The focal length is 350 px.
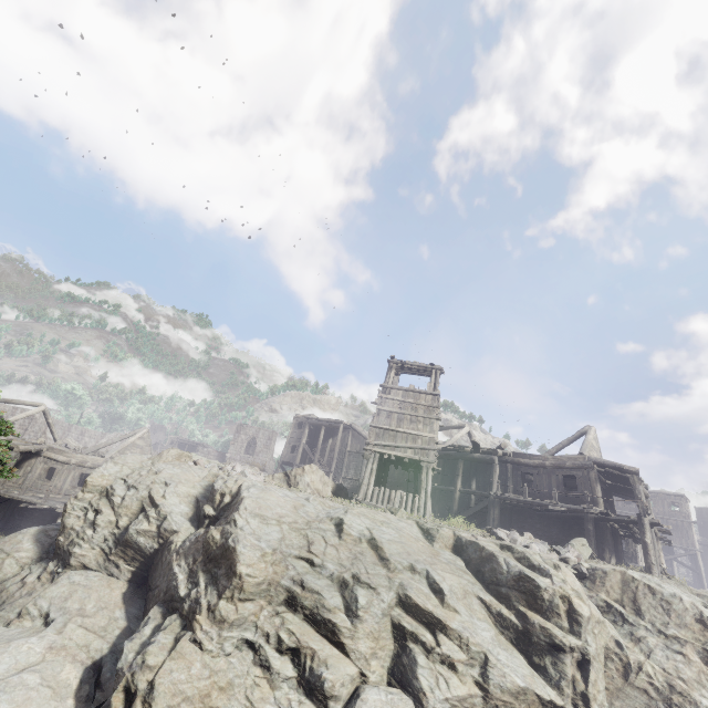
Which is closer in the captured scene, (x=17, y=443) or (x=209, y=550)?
(x=209, y=550)

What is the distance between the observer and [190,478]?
13.8 metres

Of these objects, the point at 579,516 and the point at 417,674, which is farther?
the point at 579,516

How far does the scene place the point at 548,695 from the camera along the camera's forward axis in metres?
8.68

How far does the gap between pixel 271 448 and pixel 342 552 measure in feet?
148

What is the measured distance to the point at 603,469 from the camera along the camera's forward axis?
22078 mm

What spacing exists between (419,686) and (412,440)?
11.4m

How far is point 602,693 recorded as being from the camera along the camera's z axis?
9.41m

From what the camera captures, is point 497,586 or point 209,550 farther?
point 497,586

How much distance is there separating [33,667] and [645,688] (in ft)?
50.3

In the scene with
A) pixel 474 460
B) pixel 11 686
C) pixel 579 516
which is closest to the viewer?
pixel 11 686

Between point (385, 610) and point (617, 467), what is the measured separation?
17952 millimetres

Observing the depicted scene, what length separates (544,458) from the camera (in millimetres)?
22578

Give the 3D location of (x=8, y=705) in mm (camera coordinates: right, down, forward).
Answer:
(-7160, 7275, 7332)

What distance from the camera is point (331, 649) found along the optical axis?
27.6 feet

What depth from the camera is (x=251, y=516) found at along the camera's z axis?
1007 centimetres

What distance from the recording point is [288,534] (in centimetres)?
1030

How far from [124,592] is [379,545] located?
324 inches

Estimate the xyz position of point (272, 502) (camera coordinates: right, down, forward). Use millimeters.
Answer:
(-2534, 4637, 11031)

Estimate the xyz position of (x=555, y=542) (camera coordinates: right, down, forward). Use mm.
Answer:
(11504, 10748, 20172)

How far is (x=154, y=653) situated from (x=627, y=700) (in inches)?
475

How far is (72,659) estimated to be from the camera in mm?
8891

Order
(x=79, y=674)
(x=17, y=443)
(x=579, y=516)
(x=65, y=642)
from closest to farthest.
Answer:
1. (x=79, y=674)
2. (x=65, y=642)
3. (x=579, y=516)
4. (x=17, y=443)
